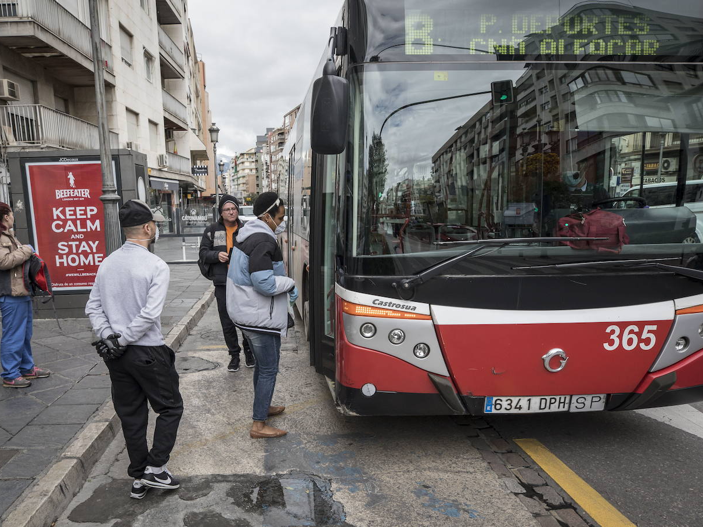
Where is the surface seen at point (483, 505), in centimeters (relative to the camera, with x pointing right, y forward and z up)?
(77, 304, -141)

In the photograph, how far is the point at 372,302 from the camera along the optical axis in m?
3.27

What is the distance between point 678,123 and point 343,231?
231 cm

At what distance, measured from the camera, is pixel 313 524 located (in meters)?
2.89

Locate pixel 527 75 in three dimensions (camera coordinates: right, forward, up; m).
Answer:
(1.11, 3.28, 1.18)

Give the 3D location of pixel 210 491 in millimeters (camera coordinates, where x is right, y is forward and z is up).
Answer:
(-871, 3262, -1412)

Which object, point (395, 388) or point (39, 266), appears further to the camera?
point (39, 266)

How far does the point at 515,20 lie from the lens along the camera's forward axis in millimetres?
3269

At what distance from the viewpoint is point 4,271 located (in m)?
4.78

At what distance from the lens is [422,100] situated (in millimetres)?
3258

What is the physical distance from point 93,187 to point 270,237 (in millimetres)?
5214

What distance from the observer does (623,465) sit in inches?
137

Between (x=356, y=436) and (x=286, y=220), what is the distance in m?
7.16

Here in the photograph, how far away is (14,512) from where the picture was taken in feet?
9.24

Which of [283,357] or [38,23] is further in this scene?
[38,23]

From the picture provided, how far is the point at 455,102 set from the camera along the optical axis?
3270mm

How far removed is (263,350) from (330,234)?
105 cm

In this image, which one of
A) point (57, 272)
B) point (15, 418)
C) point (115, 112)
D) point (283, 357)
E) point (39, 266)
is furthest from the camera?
point (115, 112)

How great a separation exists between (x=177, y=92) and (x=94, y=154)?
2897 centimetres

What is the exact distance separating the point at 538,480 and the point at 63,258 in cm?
730

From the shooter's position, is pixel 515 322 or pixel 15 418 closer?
pixel 515 322

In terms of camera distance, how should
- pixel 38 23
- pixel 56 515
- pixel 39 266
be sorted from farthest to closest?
pixel 38 23, pixel 39 266, pixel 56 515

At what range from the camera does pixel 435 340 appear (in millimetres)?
3260
